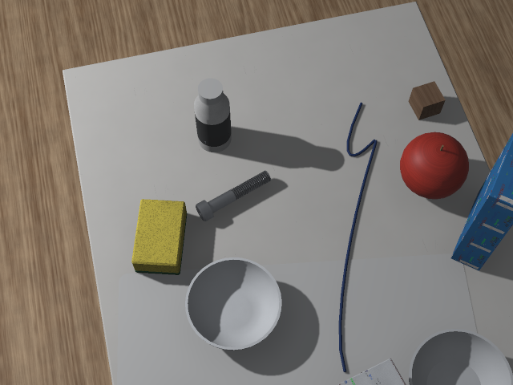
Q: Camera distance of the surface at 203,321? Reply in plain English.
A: The z-distance from the camera to the surface at 203,321 is 88.9 cm.
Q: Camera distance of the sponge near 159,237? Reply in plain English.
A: The z-distance from the camera to the sponge near 159,237 is 91.1 cm.
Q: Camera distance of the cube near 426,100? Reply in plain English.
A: The z-distance from the camera to the cube near 426,100 is 100.2 cm.
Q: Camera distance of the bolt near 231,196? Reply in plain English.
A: The z-distance from the camera to the bolt near 231,196 is 95.2 cm.
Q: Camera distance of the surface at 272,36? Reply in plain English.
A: The z-distance from the camera to the surface at 272,36 is 109.0 cm.
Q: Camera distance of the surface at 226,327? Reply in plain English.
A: The z-distance from the camera to the surface at 226,327 is 89.1 cm.
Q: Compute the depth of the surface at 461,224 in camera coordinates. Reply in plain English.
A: The distance from the camera to the surface at 461,224 comes out to 95.7 cm.
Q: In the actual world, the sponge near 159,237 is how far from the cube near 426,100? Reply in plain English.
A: The direct distance between the sponge near 159,237 and the cube near 426,100 works out to 39.3 cm.
